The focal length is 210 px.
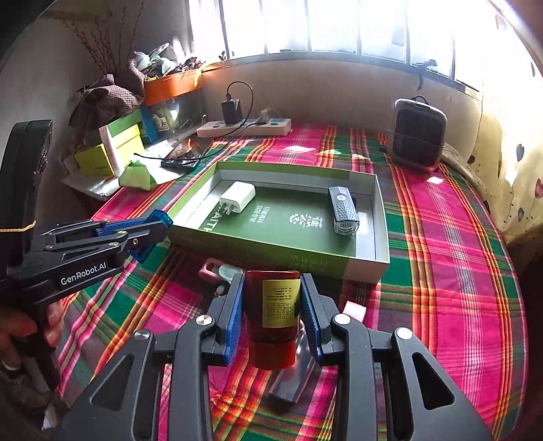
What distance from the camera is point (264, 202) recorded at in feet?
0.913

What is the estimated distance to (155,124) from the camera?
575 mm

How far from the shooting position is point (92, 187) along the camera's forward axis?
16.80 inches

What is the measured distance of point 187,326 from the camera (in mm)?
72

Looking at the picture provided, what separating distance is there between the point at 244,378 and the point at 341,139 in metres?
0.481

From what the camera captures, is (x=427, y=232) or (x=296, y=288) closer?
(x=296, y=288)

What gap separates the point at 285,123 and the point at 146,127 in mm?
455

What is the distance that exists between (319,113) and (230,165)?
1.244 ft

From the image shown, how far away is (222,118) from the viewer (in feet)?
2.165

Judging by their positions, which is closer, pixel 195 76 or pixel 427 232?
pixel 427 232

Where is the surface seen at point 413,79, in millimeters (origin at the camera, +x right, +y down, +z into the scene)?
(374, -388, 343)

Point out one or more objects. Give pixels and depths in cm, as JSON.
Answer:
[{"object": "green box", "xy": [382, 217], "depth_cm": 19.9}, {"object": "red bottle", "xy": [272, 315], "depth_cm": 9.4}, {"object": "white charger", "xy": [238, 197], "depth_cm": 25.9}]

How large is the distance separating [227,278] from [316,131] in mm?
444

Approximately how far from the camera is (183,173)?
368 mm

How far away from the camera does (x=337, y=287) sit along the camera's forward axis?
0.596 ft

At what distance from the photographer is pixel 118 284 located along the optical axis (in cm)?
19.9

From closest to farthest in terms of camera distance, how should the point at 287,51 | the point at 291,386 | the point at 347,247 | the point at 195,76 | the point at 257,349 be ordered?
the point at 257,349 < the point at 291,386 < the point at 347,247 < the point at 287,51 < the point at 195,76

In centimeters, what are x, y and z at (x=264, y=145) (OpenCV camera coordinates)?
(-1.2, -18.1, 43.4)
